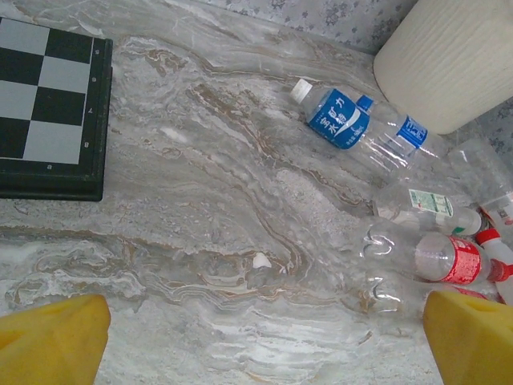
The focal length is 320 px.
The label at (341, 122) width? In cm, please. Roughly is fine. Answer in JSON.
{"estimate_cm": 7}
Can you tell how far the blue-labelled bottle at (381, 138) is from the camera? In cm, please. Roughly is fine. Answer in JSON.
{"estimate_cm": 48}
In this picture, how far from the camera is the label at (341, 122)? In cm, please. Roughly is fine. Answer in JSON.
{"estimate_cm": 42}
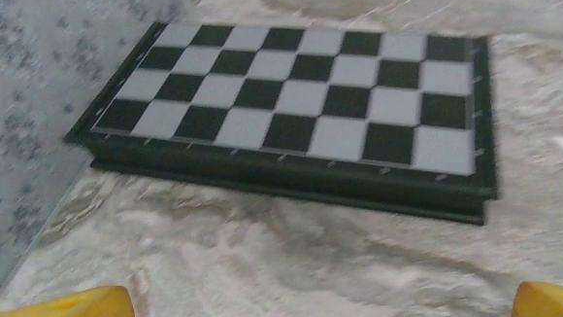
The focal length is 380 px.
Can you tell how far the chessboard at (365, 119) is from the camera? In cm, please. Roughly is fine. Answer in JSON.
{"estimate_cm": 31}
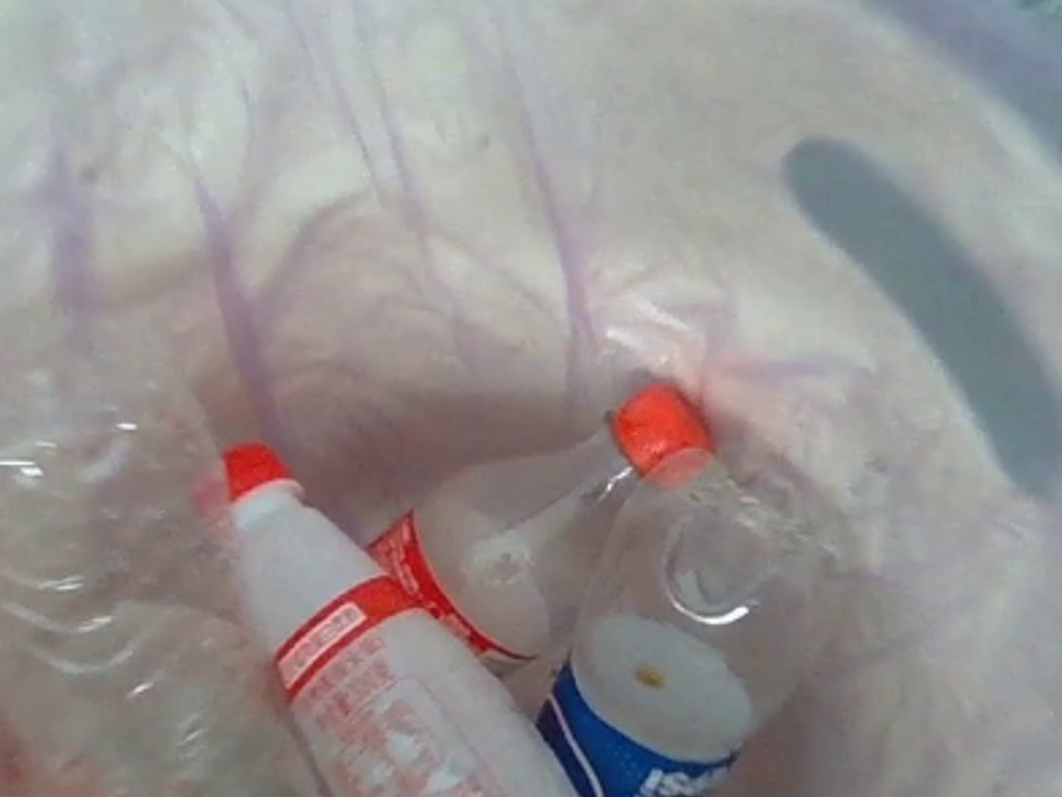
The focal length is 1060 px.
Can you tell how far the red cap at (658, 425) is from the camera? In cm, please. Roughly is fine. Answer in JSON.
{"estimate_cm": 30}
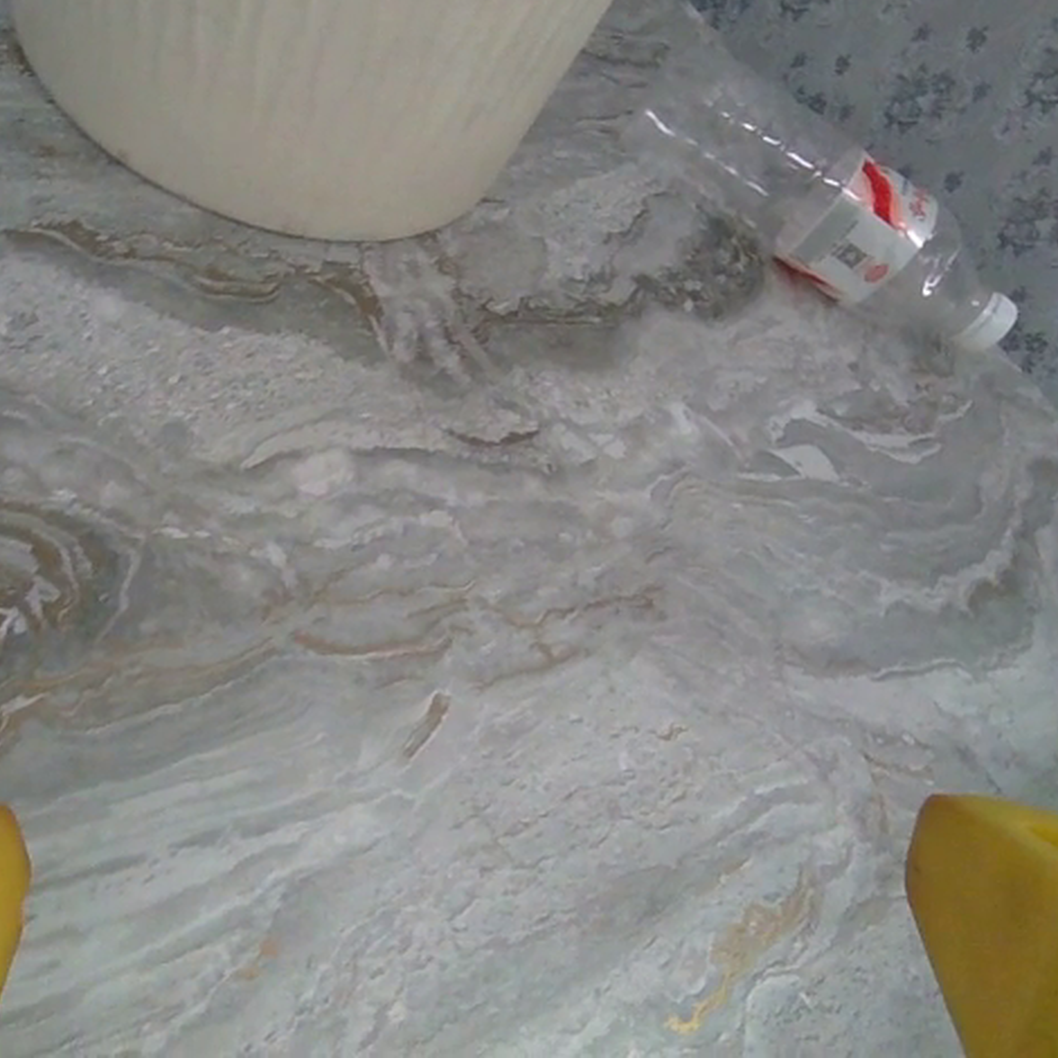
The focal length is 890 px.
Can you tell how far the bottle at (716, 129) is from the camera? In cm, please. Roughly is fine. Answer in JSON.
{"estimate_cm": 45}
